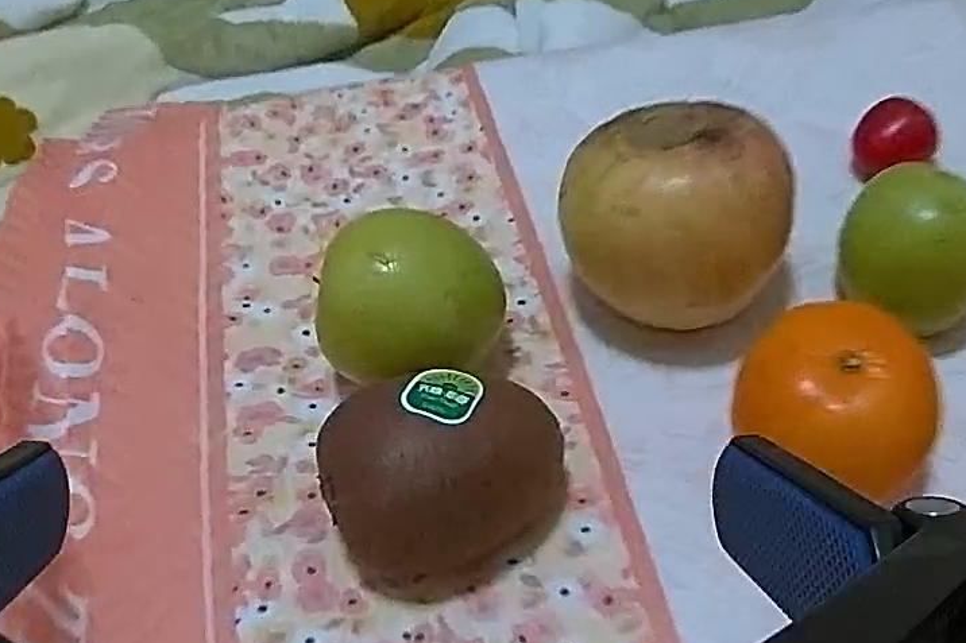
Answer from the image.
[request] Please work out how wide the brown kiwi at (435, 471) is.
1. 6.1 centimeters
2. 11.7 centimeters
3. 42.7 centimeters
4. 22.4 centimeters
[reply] 1
